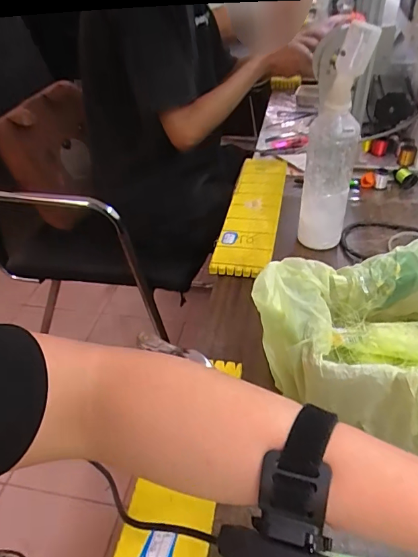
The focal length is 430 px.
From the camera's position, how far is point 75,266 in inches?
43.46

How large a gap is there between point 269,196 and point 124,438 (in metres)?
0.564

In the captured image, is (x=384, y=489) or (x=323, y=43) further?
(x=323, y=43)

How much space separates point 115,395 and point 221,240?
0.412m

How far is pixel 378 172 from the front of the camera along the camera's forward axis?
764mm

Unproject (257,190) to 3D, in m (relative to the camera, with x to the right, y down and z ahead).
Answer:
(0.085, -0.156, 0.764)

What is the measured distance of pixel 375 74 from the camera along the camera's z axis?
865mm

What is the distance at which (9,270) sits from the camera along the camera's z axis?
1.130 metres

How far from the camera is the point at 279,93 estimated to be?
51.87 inches

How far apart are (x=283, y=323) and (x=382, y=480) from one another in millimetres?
182

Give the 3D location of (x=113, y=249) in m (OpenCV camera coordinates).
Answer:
(-0.230, -0.069, 1.038)

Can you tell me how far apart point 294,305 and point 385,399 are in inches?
4.20

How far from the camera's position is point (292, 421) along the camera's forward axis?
0.244 m

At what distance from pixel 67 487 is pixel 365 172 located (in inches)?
39.25

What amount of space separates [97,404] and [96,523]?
0.970m

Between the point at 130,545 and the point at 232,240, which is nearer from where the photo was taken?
the point at 130,545

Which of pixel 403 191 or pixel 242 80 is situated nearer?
pixel 403 191

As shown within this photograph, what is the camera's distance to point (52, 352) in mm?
266

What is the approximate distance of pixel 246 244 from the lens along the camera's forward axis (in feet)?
2.068

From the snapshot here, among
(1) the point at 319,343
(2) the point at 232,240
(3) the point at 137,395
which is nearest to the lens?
(3) the point at 137,395

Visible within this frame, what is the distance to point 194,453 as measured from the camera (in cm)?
25.5

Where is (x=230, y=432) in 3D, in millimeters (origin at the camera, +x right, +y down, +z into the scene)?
(12, 87, 244)

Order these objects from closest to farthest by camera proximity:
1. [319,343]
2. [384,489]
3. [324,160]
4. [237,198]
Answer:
1. [384,489]
2. [319,343]
3. [324,160]
4. [237,198]
